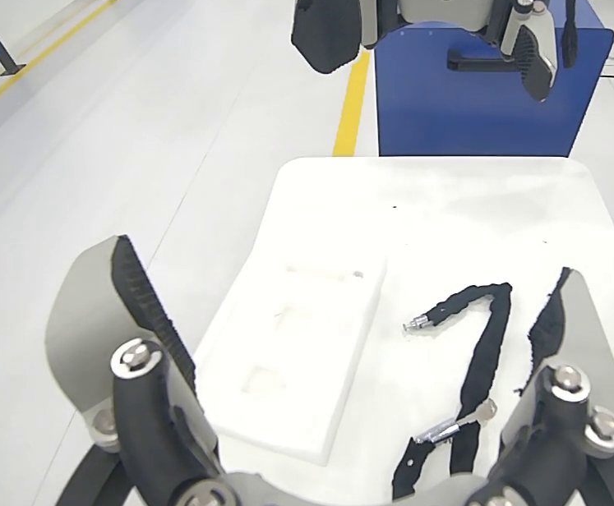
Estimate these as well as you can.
The vector from the key at (484, 411) to the point at (583, 9) has a length of 0.72 meters.
The range from the camera to the key at (484, 411) is 0.42 meters.
In the depth comparison of the point at (150, 16) and the point at (583, 9), the closer one is the point at (583, 9).
As far as I can tell, the point at (105, 50) is 2.96 meters from the camera.
Between the point at (13, 57) and the point at (574, 176), the more distant from the lens is the point at (13, 57).
The point at (433, 177) appears at a camera distance of 0.72 meters.
